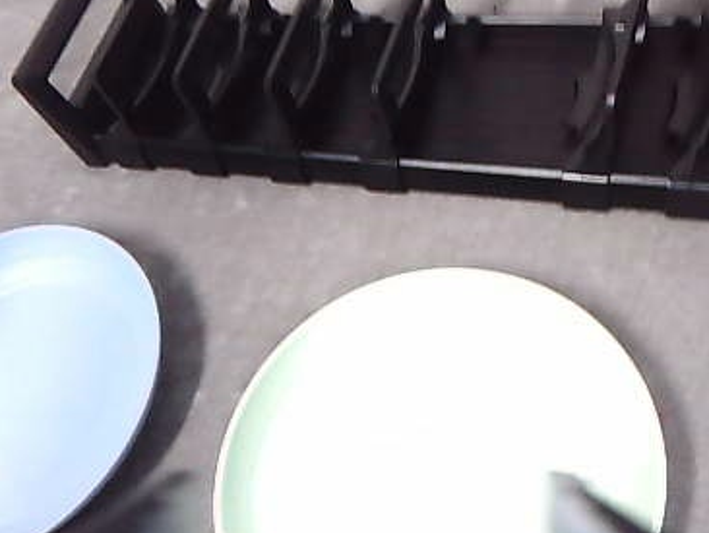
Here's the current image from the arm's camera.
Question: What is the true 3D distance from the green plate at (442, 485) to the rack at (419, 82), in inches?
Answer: approximately 9.1 inches

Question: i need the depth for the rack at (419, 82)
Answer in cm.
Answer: approximately 49.9 centimetres

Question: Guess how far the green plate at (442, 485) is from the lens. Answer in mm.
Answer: approximately 394 millimetres

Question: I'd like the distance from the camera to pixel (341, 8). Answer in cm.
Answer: approximately 52.6 centimetres

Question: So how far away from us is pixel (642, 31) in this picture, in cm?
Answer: approximately 45.9 centimetres

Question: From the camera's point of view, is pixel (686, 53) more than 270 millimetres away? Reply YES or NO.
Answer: YES

